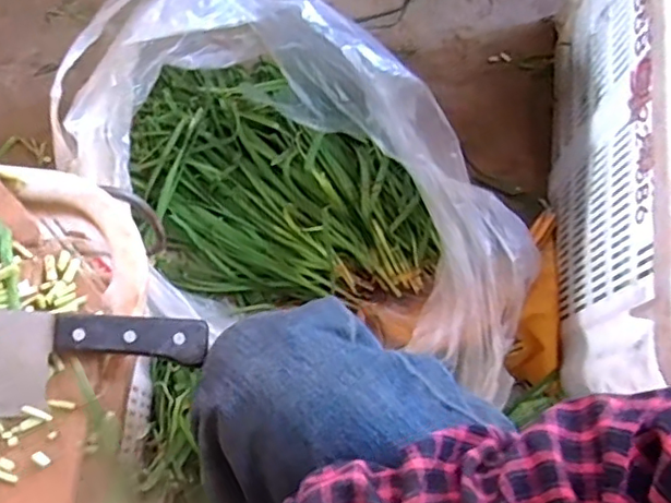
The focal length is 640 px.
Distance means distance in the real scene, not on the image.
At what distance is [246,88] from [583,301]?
47.0cm

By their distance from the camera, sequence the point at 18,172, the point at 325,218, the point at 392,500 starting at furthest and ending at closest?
the point at 325,218 > the point at 18,172 > the point at 392,500

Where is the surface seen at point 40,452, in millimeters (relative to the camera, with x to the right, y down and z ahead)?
(-185, 126, 383)

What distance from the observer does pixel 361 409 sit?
1.183 feet

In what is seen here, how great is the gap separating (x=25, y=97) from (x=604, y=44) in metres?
0.742

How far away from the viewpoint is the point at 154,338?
0.412m

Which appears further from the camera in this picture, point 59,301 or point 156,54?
point 156,54

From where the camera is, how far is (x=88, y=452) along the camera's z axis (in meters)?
0.401

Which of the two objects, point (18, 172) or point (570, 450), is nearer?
point (570, 450)

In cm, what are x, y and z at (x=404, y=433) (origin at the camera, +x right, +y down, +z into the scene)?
(3.9, 10.5, 36.5)

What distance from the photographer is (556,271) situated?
78.1 centimetres

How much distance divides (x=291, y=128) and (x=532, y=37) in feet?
1.258

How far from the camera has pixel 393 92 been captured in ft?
2.359

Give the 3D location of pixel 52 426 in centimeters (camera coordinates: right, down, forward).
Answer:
(-18.2, 11.2, 39.3)

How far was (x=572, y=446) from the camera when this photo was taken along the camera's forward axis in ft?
1.052

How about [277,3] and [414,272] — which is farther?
[414,272]

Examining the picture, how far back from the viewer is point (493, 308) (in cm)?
70.0

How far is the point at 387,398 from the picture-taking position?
373 mm

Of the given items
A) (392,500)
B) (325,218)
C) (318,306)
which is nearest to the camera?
(392,500)

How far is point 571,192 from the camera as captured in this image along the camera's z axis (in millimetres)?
781

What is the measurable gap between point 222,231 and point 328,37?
0.275 meters

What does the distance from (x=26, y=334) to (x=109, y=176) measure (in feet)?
1.028

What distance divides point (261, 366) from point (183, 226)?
483 mm
